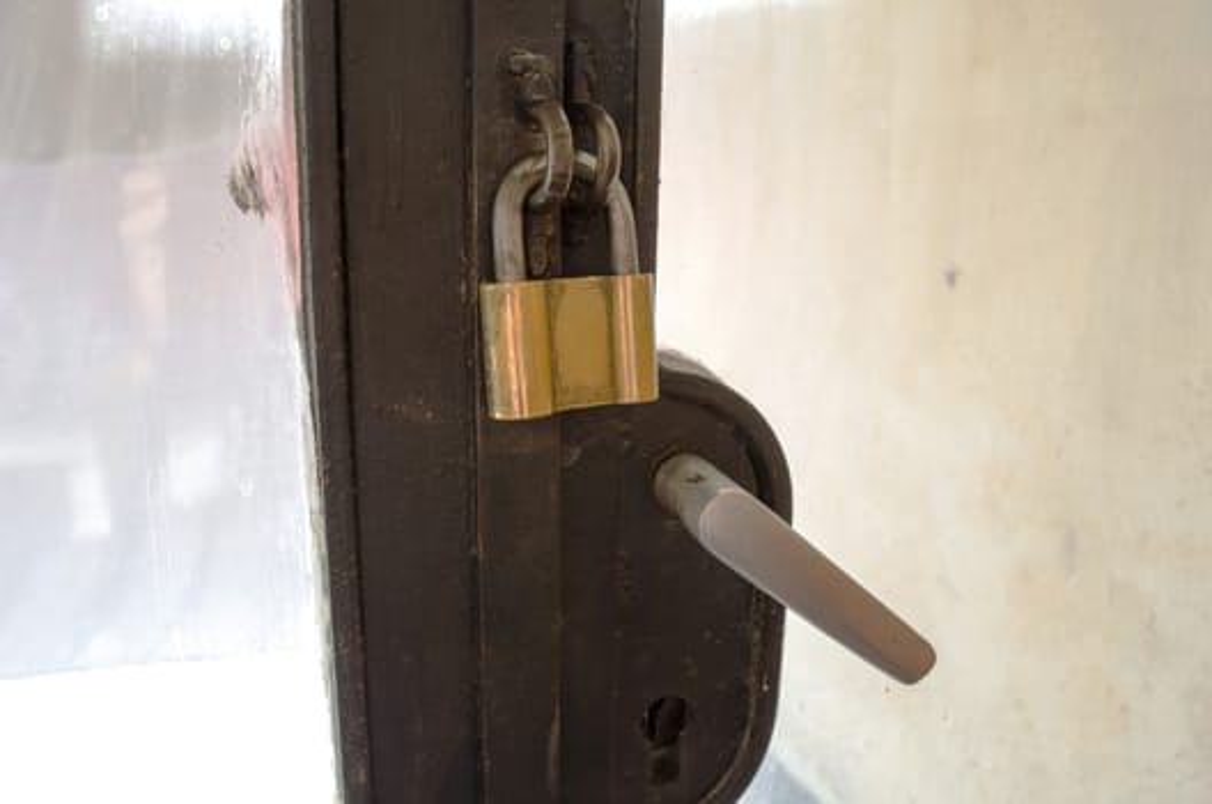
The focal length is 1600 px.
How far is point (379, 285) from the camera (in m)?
0.506
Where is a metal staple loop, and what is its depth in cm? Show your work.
Location: (554, 152)
Opposite edges: (549, 99), (554, 205)
Apparent size = sqrt((554 - 549)^2 + (205 - 99)^2) = 106 px
Physical size ≈ 3.2 cm
Distance = focal length * physical size / apparent size = 1600 * 3.2 / 106 = 48.3 cm
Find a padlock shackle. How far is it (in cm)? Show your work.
Location: (517, 223)
Opposite edges: (492, 214), (634, 221)
Apparent size = sqrt((634 - 492)^2 + (221 - 214)^2) = 142 px
Physical size ≈ 4.4 cm
Distance = focal length * physical size / apparent size = 1600 * 4.4 / 142 = 49.6 cm
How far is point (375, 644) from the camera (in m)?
0.535
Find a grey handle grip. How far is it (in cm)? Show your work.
Location: (788, 566)
Opposite edges: (662, 467), (928, 671)
Apparent size = sqrt((928 - 662)^2 + (671 - 467)^2) = 335 px
Physical size ≈ 10.7 cm
Distance = focal length * physical size / apparent size = 1600 * 10.7 / 335 = 51.1 cm
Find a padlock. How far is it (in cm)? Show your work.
Location: (565, 315)
Opposite edges: (540, 155), (577, 407)
Apparent size = sqrt((577 - 540)^2 + (407 - 155)^2) = 255 px
Physical size ≈ 8.0 cm
Distance = focal length * physical size / apparent size = 1600 * 8.0 / 255 = 50.2 cm
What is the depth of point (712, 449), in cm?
56.0
